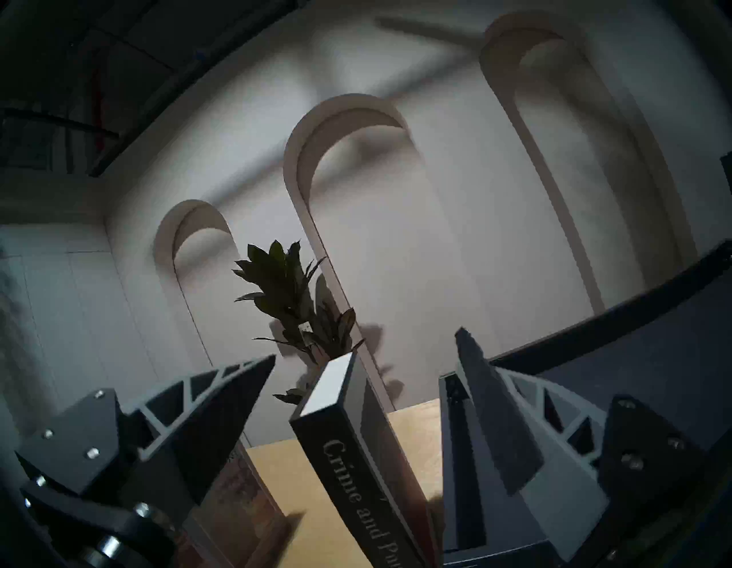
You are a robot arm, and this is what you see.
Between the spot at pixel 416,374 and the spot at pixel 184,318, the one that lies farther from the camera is the spot at pixel 184,318.
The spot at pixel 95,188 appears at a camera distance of 6.7 feet.
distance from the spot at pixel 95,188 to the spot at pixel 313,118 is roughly 6.9 feet
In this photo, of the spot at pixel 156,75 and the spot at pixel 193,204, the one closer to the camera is the spot at pixel 193,204.
